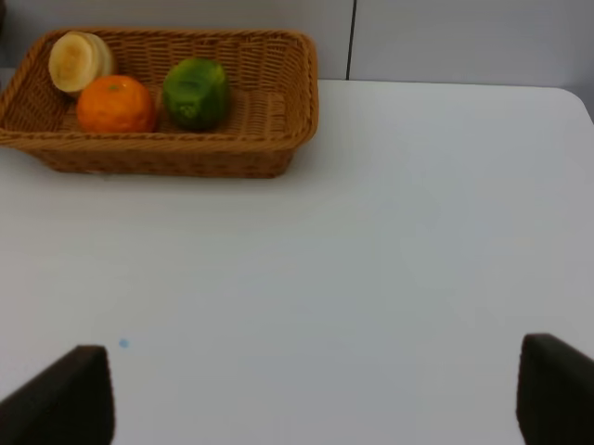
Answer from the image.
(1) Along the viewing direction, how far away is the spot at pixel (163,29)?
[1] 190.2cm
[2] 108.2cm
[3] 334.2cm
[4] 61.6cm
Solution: 4
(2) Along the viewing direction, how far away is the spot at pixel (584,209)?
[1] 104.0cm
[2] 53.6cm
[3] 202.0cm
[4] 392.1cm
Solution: 2
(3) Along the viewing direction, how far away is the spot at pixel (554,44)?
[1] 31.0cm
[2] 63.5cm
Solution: 2
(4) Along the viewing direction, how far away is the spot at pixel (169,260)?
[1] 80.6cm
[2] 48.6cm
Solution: 2
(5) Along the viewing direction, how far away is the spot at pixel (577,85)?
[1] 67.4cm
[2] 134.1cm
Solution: 1
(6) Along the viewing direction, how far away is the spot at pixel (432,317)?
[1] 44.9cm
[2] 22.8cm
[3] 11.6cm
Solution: 1
